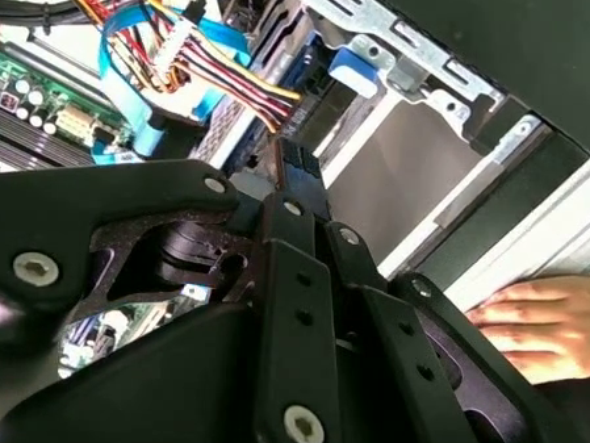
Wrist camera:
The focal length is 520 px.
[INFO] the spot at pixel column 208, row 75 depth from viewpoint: 7 in
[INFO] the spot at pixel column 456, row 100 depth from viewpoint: 7 in
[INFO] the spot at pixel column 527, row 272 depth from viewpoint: 18 in
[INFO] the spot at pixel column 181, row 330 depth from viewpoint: 3 in
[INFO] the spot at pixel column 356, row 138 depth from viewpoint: 8 in
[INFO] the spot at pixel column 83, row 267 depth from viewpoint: 3 in
